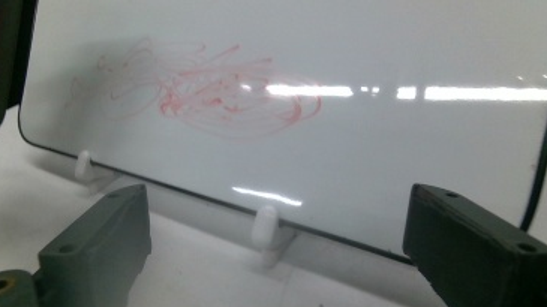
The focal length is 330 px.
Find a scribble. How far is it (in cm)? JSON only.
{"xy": [203, 89], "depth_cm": 20.4}
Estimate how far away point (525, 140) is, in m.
0.124
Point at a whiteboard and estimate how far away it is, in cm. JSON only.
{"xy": [298, 105], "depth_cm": 17.1}
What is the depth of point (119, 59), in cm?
24.7
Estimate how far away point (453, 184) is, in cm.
13.5
